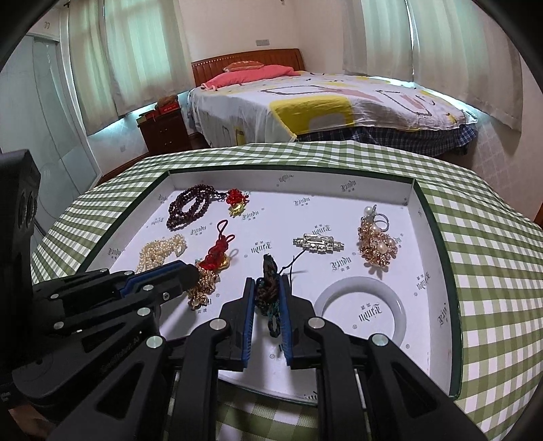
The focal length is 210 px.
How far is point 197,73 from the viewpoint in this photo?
5.530ft

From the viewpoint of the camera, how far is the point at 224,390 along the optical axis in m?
0.105

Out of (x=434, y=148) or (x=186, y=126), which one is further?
(x=186, y=126)

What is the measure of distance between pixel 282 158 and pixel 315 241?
21.2cm

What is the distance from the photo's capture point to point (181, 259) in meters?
0.193

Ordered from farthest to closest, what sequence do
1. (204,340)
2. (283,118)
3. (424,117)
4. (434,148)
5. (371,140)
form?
1. (434,148)
2. (424,117)
3. (371,140)
4. (283,118)
5. (204,340)

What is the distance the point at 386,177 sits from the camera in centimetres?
19.2

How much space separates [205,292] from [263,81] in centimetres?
173.2

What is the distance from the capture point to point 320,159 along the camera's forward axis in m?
0.333

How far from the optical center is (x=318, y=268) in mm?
165

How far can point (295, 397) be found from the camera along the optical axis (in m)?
0.074

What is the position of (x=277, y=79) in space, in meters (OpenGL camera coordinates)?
(0.100, 1.273, -1.383)

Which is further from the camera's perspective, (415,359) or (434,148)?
(434,148)

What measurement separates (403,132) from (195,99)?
63.07 inches

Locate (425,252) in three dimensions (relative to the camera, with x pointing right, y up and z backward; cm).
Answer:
(14.1, -1.7, -14.4)

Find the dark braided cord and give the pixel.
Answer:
(268, 292)

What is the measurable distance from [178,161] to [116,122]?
2.251 m

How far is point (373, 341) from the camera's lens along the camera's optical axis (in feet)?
0.201
